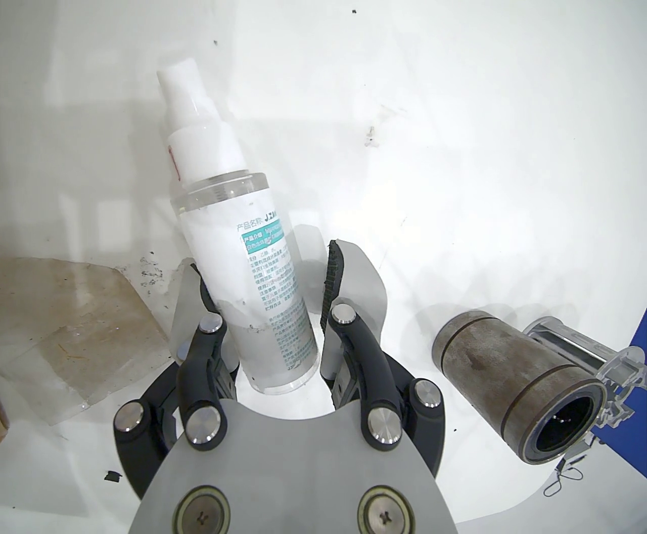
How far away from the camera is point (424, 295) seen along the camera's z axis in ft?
0.469

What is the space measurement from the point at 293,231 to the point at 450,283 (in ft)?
0.327

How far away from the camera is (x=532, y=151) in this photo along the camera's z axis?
0.417 feet

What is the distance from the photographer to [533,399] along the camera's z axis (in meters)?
0.102

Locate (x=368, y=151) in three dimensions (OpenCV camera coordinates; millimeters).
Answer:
(26, -52, 114)

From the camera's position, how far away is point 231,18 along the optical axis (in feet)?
0.298

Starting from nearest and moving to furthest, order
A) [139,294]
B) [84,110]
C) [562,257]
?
[84,110] → [139,294] → [562,257]

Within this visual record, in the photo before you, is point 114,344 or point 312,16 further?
point 114,344

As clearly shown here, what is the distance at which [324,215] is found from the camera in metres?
0.120

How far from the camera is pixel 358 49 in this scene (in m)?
0.101

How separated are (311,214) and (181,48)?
3.37 inches

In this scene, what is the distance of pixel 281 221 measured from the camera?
0.119m

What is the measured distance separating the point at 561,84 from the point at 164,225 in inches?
8.84

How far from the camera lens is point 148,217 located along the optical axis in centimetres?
10.8

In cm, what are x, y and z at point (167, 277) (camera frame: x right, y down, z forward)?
(-7.1, 0.9, 11.7)

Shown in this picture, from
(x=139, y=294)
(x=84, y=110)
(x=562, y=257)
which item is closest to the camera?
(x=84, y=110)

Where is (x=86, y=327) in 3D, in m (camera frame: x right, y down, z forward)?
(-0.113, 0.034, 0.116)

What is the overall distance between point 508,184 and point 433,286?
0.072 metres

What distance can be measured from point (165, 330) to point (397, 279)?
5.05 inches

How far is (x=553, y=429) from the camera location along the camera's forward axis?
10.5 cm

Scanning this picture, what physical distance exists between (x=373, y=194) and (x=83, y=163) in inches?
5.10
